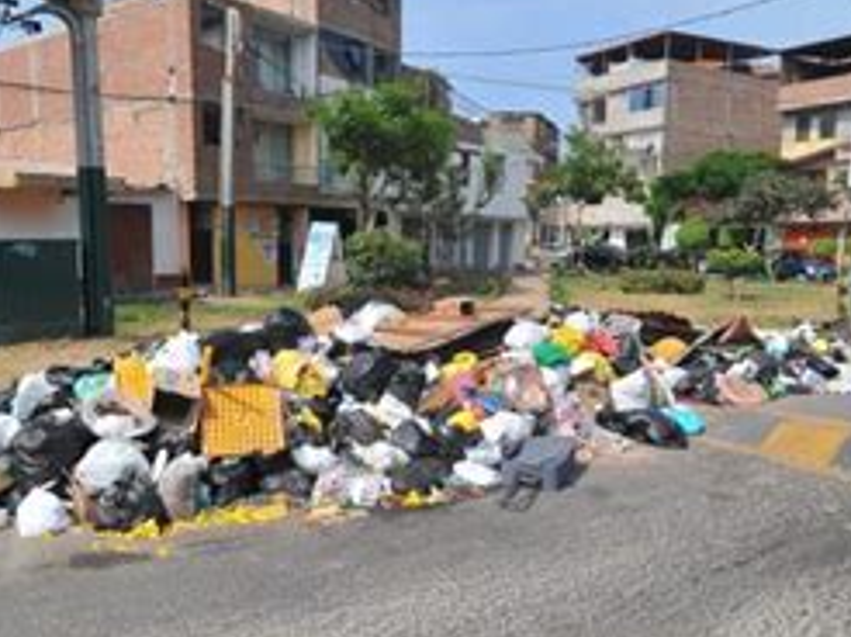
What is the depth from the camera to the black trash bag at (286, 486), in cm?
567.2
